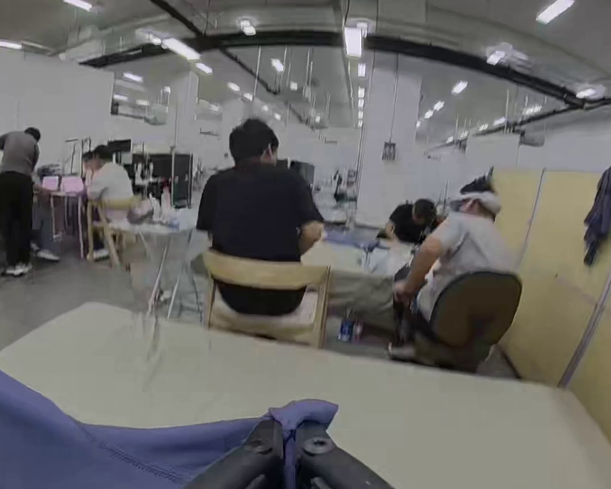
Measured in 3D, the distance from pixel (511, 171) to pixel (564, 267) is 1.22 m.
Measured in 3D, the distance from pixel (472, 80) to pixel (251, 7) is 5.12 m.
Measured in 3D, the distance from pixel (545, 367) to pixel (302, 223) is 1.61 m.
